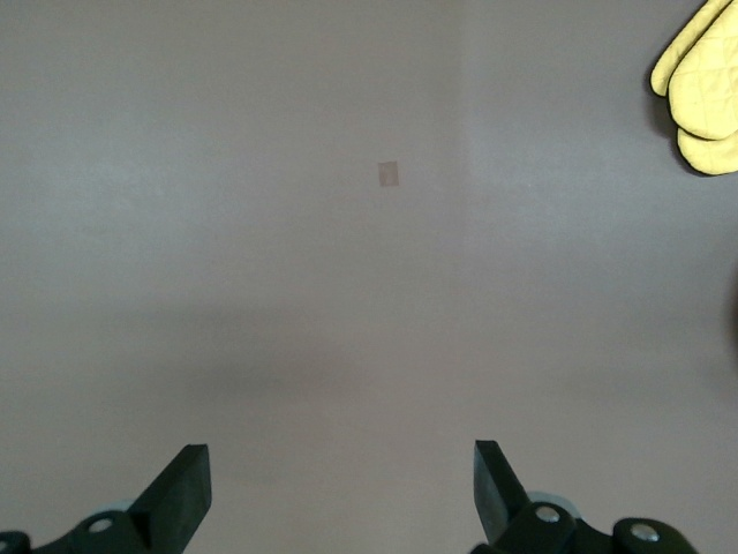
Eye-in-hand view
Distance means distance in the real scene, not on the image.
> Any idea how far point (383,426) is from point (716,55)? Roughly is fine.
around 58 cm
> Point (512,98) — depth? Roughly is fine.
around 54 cm
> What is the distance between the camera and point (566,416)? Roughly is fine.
around 58 cm
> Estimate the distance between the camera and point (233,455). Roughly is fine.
around 60 cm
